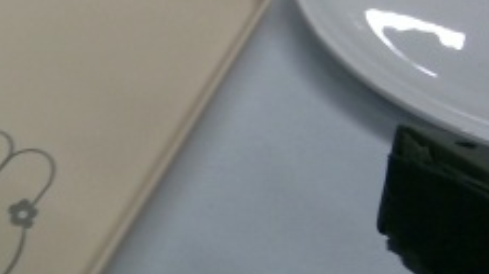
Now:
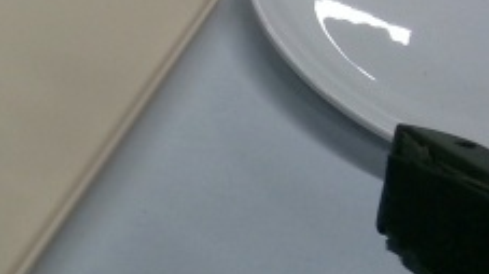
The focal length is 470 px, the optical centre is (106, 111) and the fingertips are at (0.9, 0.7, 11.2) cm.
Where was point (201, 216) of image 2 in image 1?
[263, 210]
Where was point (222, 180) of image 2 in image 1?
[282, 175]
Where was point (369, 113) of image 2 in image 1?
[430, 107]
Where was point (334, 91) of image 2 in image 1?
[391, 87]
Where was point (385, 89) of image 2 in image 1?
[445, 83]
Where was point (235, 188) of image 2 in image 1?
[295, 182]
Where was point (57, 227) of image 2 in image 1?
[130, 221]
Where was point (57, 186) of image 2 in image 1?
[127, 185]
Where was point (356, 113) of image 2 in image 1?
[414, 105]
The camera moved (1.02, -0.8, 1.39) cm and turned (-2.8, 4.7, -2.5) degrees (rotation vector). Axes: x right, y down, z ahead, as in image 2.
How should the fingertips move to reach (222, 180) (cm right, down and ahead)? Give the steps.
In image 1: (282, 175)
Lens distortion: small
Corrected for the turn = (282, 175) rotated by (2.8, -4.7, 2.5) degrees = (236, 157)
Shift in y = 157 - 180 = -23 px
Pixels from centre = 157 - 111 = 46 px
Depth = (focal length × move down - pixels from centre × move ahead) / shift = (470 × (-0.8) - 46 × 1.39) / (-23) = (-376 - 63.94) / (-23) = -439.94 / (-23) = 19.1 cm
Right of the camera = (x - centre x) × depth / focal length = (222 - 106) × 19.1 / 470 = 4.7 cm
Down from the camera = (y - centre y) × depth / focal length = (180 - 111) × 19.1 / 470 = 2.8 cm
Offset = (right, down, depth) - fingertips = (4.7, 2.8, 19.1) - (0.9, 0.7, 11.2) = (3.8, 2.1, 7.9) cm
If I closed now, would that point be between the fingertips? no
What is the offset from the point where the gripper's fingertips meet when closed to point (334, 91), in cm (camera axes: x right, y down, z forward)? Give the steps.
In image 1: (391, 87)
Lens distortion: small, but the point shifts too little to triangulate reliably
Estimated depth ≈ 19.9 cm
Right of the camera = (x - centre x) × depth / focal length = (334 - 106) × 19.9 / 470 = 9.7 cm
Down from the camera = (y - centre y) × depth / focal length = (91 - 111) × 19.9 / 470 = -0.8 cm
Offset = (right, down, depth) - fingertips = (9.7, -0.8, 19.9) - (0.9, 0.7, 11.2) = (8.8, -1.5, 8.7) cm
If I closed now, would that point be between the fingertips? no
